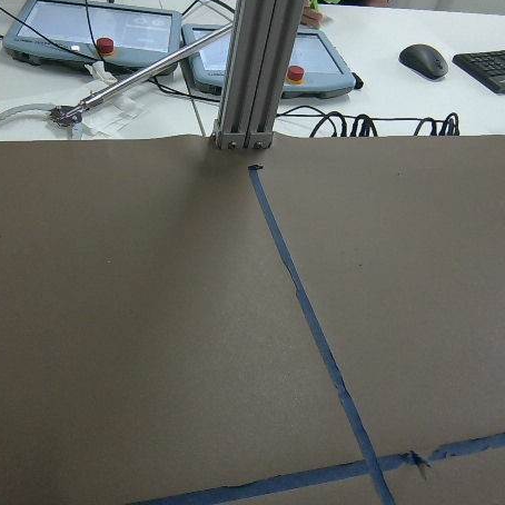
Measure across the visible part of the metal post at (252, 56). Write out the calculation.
Physical size ≈ 6.4 cm
Opposite edges: (230, 52), (289, 64)
Apparent size = sqrt((289 - 230)^2 + (64 - 52)^2) = 60 px
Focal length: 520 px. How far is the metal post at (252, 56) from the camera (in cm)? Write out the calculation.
Depth = focal length * physical size / apparent size = 520 * 6.4 / 60 = 55.5 cm
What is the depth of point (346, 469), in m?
0.371
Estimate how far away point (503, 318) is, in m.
0.493
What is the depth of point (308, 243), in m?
0.527
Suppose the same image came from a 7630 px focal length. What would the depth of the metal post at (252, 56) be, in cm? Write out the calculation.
Depth = focal length * physical size / apparent size = 7630 * 6.4 / 60 = 813.9 cm
